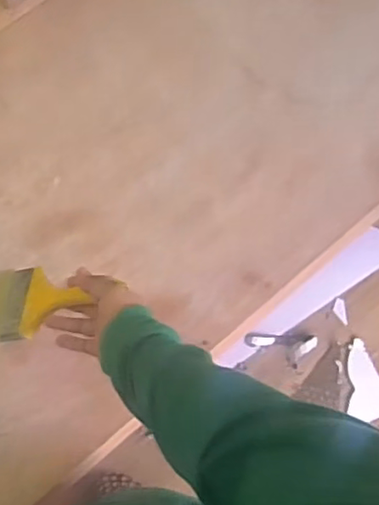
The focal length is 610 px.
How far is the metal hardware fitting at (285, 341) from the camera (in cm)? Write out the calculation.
Opposite edges: (246, 334), (300, 360)
True size ≈ 13.5 cm
Apparent size = √((300 − 246)² + (360 − 334)²) = 60 px
Distance from the camera = focal length × true size / apparent size = 610 × 13.5 / 60 = 137.2 cm
